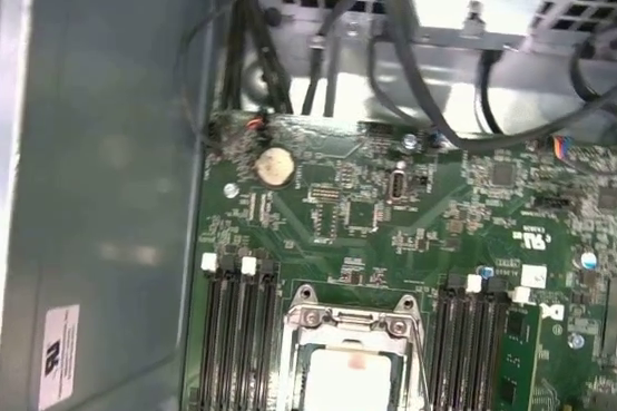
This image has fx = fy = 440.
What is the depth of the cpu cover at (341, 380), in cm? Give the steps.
Physical span ≈ 8.1 cm
Opposite edges: (278, 375), (428, 387)
Span in the image = √((428 − 278)² + (387 − 375)²) = 150 px
Depth = focal length × physical span / span in the image = 440 × 8.1 / 150 = 23.8 cm
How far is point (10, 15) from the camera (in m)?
0.093
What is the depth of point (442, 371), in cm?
23.7
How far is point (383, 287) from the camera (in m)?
0.240
